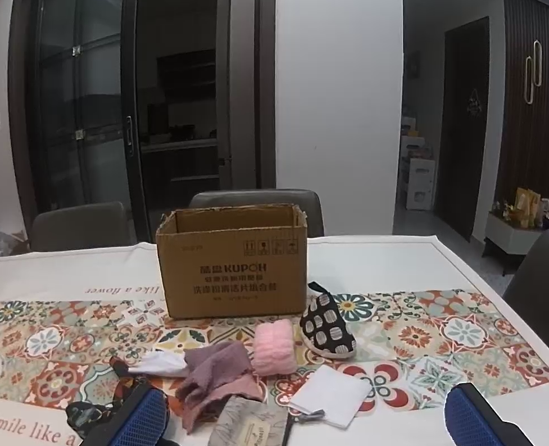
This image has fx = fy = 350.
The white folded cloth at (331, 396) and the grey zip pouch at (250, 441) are 12.2 cm apart.
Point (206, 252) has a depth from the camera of 52.0 cm.
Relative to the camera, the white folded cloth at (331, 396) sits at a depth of 37.7 cm.
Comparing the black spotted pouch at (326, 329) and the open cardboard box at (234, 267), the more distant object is the open cardboard box.
